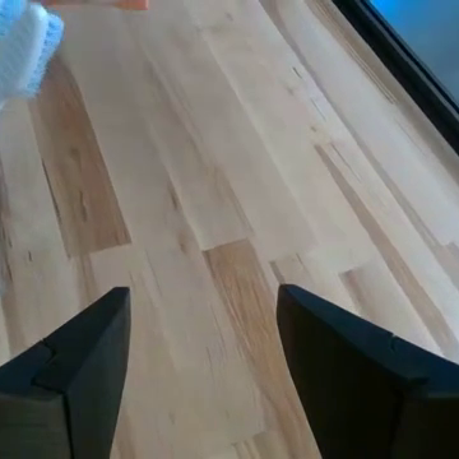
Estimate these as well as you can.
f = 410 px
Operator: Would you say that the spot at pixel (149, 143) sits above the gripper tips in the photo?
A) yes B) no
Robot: A
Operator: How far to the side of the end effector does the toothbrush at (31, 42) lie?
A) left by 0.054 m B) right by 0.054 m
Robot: A
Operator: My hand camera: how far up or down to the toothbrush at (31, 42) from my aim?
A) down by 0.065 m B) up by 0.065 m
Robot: B
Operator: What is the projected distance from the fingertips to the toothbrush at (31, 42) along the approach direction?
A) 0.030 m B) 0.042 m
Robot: B
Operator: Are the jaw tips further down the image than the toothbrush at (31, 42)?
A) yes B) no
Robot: A
